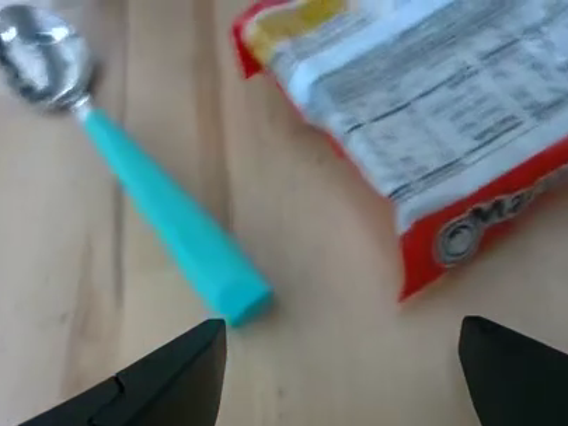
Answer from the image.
Input: Does sliding the packet located at [471, 95] across to the teal-handled spoon located at [38, 48] bring it closer to the camera or take it farther from the camera?
Output: Farther
Input: Moving the packet located at [471, 95] horizontally to reach the teal-handled spoon located at [38, 48]: right or left?
Output: Left
